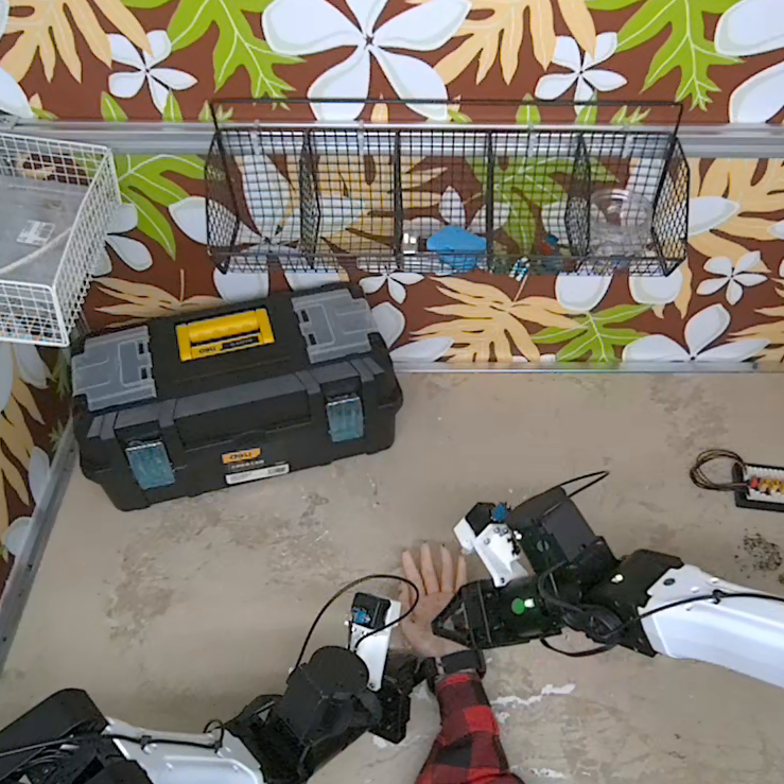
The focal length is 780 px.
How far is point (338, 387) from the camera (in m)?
1.004
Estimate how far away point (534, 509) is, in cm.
71.5
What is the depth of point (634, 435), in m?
1.153
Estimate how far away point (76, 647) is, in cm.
93.1
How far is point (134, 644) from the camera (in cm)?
94.0
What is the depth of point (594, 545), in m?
0.703
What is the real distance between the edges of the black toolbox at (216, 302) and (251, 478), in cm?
24.4
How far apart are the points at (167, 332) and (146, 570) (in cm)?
31.1
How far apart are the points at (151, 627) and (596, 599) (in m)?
0.578
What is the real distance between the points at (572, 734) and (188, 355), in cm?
65.7
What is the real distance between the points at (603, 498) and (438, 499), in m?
0.228
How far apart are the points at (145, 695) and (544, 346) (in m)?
0.771
